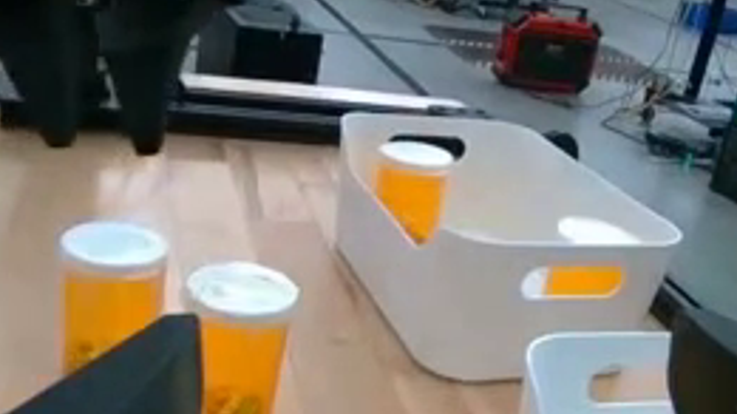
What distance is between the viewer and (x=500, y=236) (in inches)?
24.76

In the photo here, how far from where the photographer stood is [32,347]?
0.42 metres

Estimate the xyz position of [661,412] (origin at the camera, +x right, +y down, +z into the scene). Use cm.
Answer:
(12.2, 8.5, 37.8)

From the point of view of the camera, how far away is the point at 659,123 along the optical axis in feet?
12.55

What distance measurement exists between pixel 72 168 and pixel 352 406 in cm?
30.5

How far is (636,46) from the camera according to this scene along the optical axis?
4.40 m

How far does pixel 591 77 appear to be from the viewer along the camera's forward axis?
427.4cm

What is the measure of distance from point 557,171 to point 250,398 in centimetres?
29.0

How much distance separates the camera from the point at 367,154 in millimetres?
587

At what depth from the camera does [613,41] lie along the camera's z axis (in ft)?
14.67

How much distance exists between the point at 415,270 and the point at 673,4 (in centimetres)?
452.3

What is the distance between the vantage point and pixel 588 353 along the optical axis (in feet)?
1.17

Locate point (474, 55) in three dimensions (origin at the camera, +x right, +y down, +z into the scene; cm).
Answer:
(49.0, -69.7, 420.5)

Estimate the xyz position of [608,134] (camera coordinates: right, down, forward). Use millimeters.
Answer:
(1020, -307, 3886)

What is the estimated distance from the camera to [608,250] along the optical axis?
455 millimetres

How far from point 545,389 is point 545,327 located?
0.12m
